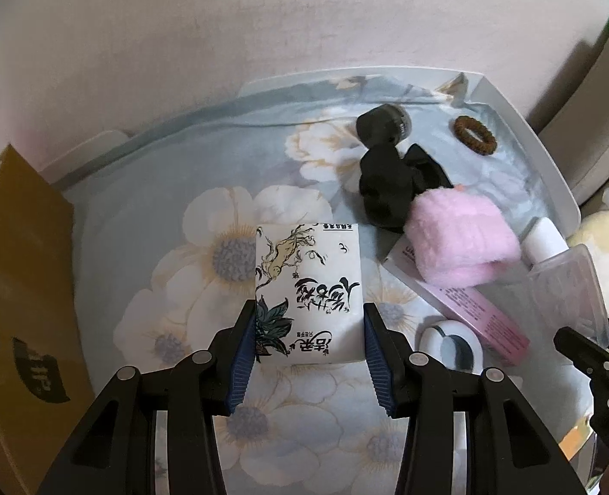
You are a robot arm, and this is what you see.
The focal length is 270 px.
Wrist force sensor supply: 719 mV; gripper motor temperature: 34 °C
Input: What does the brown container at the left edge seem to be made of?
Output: Cardboard
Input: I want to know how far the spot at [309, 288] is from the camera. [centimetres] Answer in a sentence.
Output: In camera coordinates, the spot at [309, 288] has a depth of 11.0 cm.
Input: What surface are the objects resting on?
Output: They are on a pale blue cloth with a pattern of large white flowers.
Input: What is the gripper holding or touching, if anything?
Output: It has a white box with black printed writing and plant drawings between its jaws.
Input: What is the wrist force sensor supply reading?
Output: The wrist force sensor supply reads 719 mV.
